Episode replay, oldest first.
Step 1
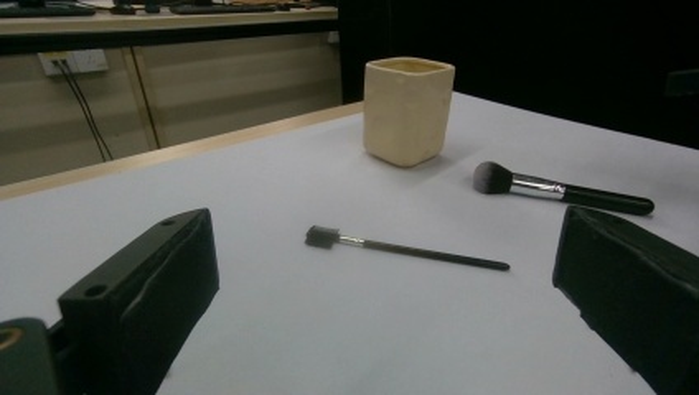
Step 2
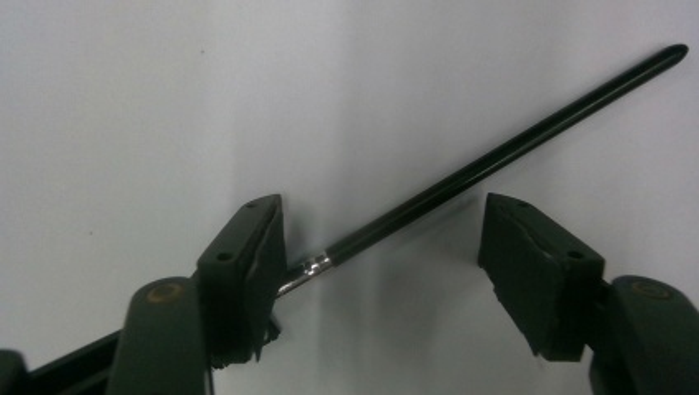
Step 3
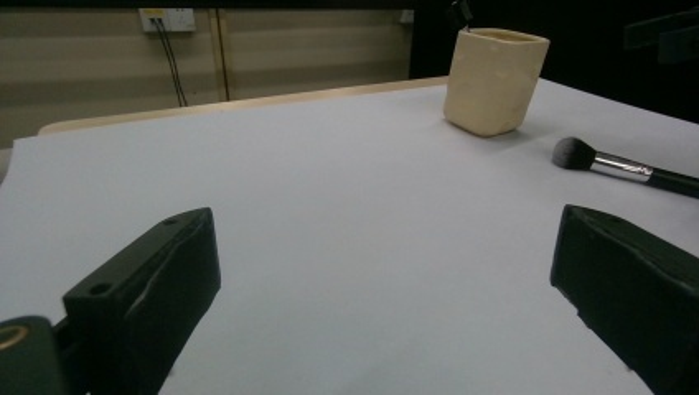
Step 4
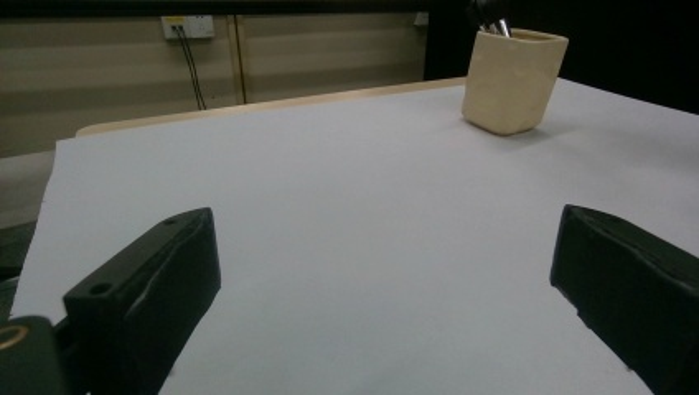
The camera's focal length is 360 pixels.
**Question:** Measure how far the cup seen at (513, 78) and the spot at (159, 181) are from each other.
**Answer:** about 37.6 cm

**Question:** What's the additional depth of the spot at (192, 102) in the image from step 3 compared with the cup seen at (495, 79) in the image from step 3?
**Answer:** about 105.5 cm

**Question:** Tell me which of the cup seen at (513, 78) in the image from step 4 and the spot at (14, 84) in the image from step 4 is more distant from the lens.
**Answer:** the spot at (14, 84) in the image from step 4

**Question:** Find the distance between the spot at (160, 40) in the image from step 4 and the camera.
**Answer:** about 125.9 cm

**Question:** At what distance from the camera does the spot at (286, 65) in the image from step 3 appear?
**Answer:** about 157.4 cm

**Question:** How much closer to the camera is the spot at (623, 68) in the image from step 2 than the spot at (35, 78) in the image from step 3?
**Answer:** 103.2 cm

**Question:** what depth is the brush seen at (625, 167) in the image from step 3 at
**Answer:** about 35.5 cm

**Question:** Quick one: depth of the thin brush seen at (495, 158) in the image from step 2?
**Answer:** about 10.2 cm

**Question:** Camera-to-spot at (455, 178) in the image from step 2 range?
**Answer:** about 10.2 cm

